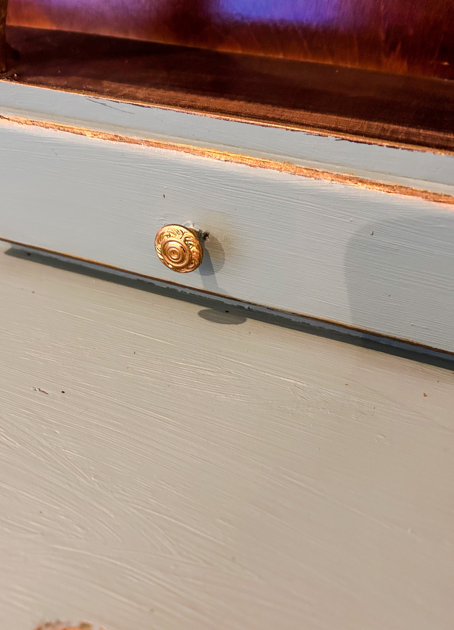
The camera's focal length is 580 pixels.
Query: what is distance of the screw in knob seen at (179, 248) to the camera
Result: 26.8 cm
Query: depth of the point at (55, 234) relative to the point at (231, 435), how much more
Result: 7.2 cm
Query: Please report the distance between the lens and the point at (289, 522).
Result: 22.1 cm
